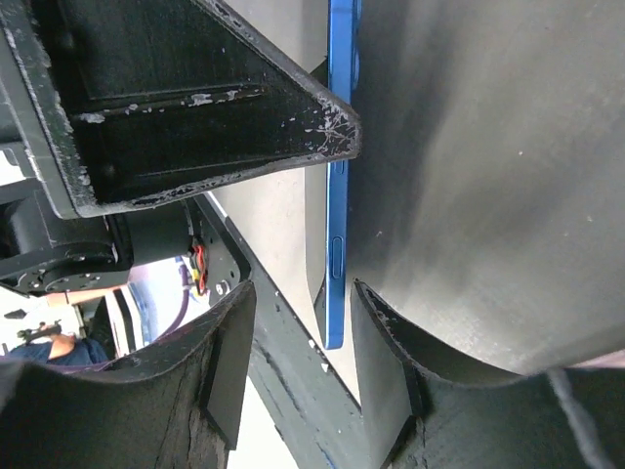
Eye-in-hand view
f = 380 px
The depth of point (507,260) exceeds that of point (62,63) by 5.1 cm.
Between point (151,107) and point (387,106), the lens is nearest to point (151,107).
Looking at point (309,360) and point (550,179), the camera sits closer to point (550,179).
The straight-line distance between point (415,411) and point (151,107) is 9.0 cm.
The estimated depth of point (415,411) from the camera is 5.8 cm.
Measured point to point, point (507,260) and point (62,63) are 13.9 cm apart.
